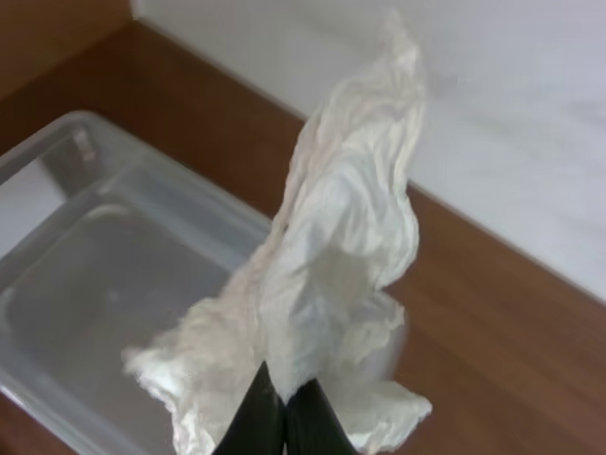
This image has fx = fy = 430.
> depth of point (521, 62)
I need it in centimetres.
About 34.0 centimetres
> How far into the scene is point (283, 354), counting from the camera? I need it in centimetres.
About 8.2 centimetres
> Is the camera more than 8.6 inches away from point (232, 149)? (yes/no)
Yes
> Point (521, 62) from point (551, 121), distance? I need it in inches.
About 2.3 inches
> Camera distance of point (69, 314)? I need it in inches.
About 14.4 inches
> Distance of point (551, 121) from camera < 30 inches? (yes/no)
Yes
